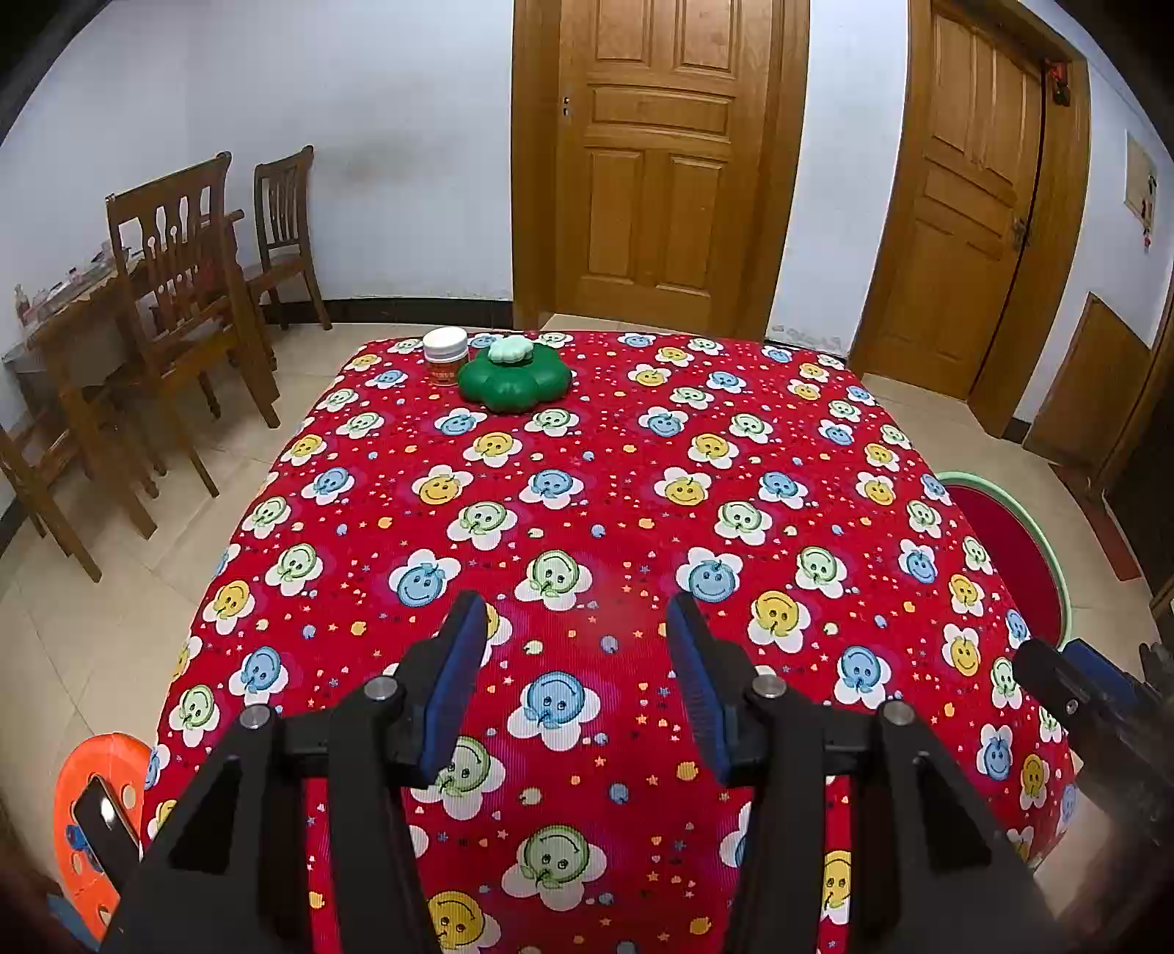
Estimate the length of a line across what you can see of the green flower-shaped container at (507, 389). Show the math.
True size ≈ 9.4 cm
Opposite edges: (458, 386), (570, 372)
Size in pixels = √((570 − 458)² + (386 − 372)²) = 113 px
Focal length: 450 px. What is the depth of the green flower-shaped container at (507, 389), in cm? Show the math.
Depth = focal length × true size / size in pixels = 450 × 9.4 / 113 = 37.4 cm
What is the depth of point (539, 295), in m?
1.712
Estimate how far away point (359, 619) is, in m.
0.212
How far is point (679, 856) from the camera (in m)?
0.133
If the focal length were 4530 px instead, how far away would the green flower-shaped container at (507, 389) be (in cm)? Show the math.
Depth = focal length × true size / size in pixels = 4530 × 9.4 / 113 = 376.8 cm
